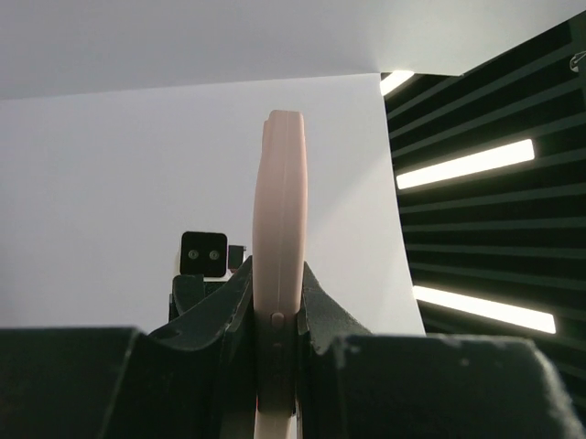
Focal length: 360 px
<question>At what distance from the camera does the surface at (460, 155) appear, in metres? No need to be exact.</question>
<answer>2.21 m.</answer>
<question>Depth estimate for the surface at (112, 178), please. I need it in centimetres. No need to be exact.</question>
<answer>74 cm.</answer>
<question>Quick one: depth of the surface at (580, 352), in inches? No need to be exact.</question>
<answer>66 in.</answer>
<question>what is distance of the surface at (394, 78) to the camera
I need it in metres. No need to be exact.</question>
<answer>2.72 m.</answer>
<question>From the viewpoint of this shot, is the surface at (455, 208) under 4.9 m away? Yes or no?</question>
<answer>Yes.</answer>
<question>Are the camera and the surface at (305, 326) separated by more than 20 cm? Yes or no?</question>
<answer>No.</answer>
